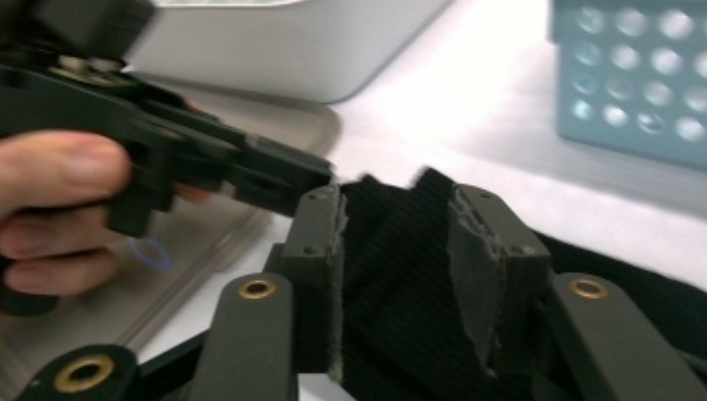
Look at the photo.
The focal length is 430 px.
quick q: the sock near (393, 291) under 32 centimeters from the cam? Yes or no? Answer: Yes.
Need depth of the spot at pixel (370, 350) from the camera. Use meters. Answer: 0.17 meters.
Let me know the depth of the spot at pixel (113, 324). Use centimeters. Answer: 21 centimeters.
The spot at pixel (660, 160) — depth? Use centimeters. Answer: 20 centimeters.
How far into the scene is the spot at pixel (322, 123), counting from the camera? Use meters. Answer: 0.29 meters.
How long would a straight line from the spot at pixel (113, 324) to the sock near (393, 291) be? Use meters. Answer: 0.14 meters.
